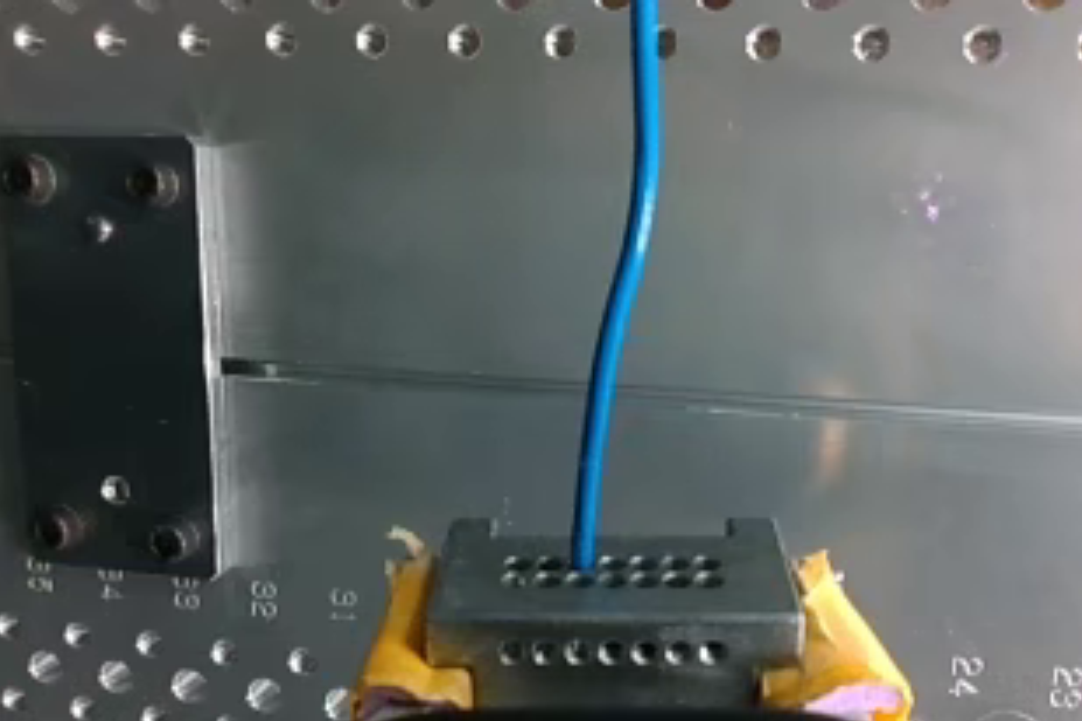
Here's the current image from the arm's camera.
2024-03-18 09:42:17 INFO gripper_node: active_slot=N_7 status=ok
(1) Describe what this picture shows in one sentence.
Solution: A blue cable runs down to a dark block with rows of small holes, in front of a grey metal surface with numbers, holes and a black plate bolted to it.
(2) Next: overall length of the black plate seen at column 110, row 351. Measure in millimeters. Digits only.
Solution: 98
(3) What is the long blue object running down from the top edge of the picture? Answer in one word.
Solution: Cable
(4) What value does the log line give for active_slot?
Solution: The log line gives active_slot as N_7.
